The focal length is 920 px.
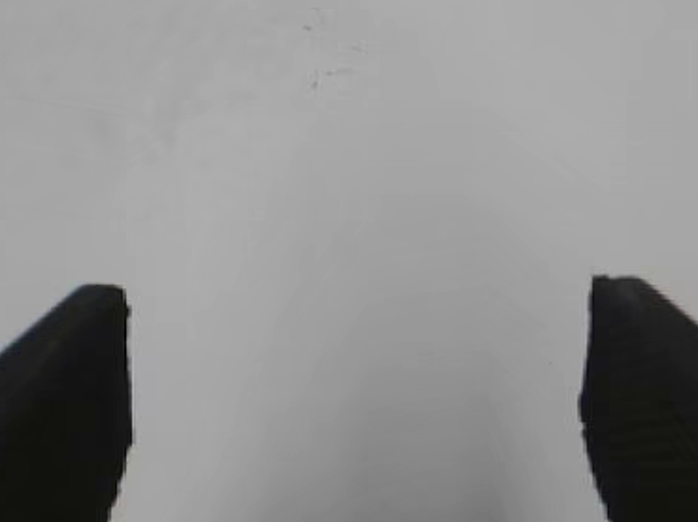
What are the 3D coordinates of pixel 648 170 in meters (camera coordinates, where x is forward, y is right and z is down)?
(0.444, 0.145, -0.044)

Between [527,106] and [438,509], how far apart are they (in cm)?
20.5

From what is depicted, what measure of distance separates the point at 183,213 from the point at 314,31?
129 mm

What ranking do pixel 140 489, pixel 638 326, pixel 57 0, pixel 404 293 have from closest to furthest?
pixel 638 326 → pixel 140 489 → pixel 404 293 → pixel 57 0

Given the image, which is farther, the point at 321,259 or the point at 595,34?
the point at 595,34

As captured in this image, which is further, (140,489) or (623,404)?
(140,489)

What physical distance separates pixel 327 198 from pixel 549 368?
123 millimetres

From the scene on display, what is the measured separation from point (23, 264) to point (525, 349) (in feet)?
0.703

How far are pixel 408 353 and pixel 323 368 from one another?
36mm

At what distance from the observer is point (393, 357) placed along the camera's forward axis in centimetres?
38.8

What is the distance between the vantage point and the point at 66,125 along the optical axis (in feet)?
1.433

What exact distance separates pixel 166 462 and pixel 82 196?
0.129m

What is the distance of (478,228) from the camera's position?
0.421 m

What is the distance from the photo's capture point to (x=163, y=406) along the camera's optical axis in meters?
0.372

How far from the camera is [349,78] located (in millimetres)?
462

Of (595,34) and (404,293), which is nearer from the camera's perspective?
(404,293)

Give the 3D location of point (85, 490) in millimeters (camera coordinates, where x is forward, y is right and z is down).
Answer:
(107, -29, 25)

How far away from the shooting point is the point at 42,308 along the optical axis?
1.279ft

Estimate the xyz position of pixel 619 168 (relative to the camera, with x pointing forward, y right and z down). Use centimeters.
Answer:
(44.3, 13.1, -4.5)

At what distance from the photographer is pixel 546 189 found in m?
0.434

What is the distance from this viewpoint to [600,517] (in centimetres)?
36.1

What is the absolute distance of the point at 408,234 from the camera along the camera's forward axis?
41.7 cm

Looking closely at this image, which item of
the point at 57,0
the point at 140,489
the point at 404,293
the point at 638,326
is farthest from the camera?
the point at 57,0
